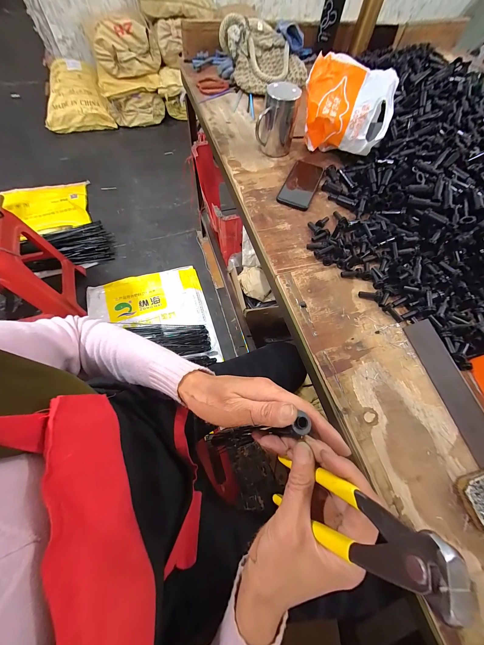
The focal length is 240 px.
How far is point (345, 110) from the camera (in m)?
0.496
